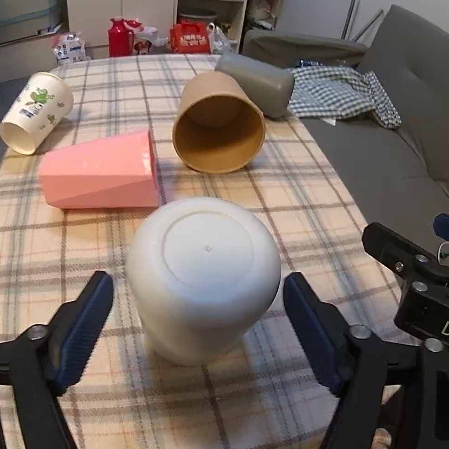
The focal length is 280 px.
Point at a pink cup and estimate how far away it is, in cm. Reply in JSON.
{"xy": [103, 178], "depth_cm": 20.9}
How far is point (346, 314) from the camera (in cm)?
20.0
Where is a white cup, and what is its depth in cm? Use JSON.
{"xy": [203, 278], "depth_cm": 10.7}
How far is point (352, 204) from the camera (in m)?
0.282
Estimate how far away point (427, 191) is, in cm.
64.1
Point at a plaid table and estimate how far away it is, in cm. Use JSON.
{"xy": [117, 406], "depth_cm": 14.5}
